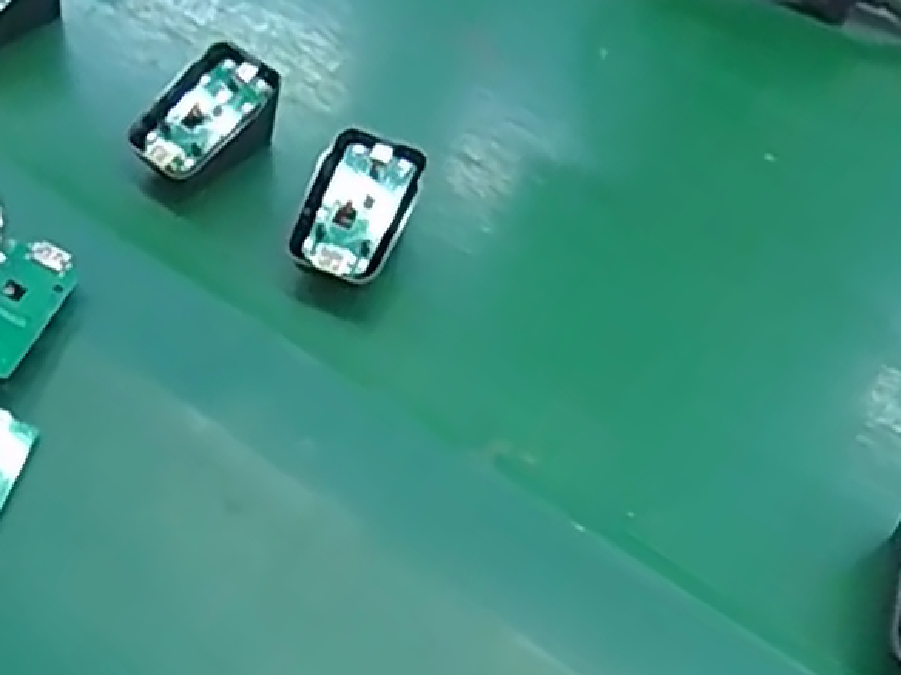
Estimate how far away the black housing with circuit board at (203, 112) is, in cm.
50.8
